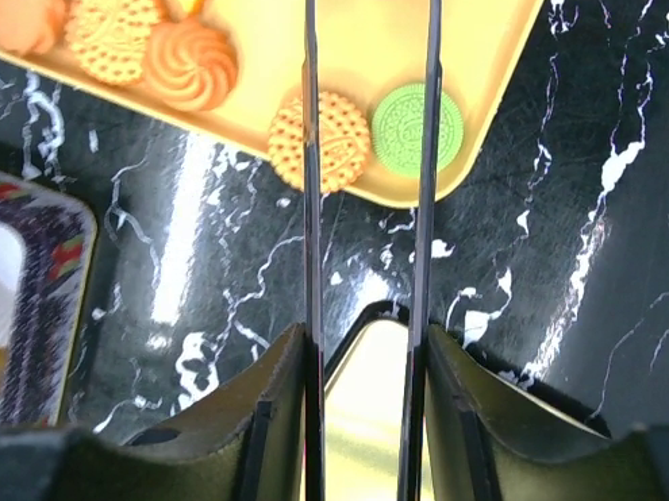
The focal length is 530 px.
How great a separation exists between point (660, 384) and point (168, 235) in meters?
0.284

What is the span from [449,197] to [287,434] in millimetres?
188

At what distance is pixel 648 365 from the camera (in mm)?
280

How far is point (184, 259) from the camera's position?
0.291 m

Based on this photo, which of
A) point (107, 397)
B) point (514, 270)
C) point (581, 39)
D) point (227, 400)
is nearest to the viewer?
point (227, 400)

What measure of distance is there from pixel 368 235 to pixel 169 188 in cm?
10.6

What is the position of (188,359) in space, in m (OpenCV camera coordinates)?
(-0.083, 0.063, 0.307)

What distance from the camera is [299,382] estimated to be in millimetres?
122

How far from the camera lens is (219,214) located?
0.283m

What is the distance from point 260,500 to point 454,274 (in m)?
0.213

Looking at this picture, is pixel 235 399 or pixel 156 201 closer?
pixel 235 399

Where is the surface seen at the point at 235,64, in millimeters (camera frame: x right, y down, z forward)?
(-46, -87, 254)

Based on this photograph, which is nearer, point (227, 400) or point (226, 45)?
point (227, 400)

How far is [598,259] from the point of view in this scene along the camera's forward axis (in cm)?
26.8

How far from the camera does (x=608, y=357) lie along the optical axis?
0.923 ft

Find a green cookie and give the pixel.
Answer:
(416, 130)

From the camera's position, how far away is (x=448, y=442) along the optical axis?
0.324ft

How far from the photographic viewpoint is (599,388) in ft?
0.940
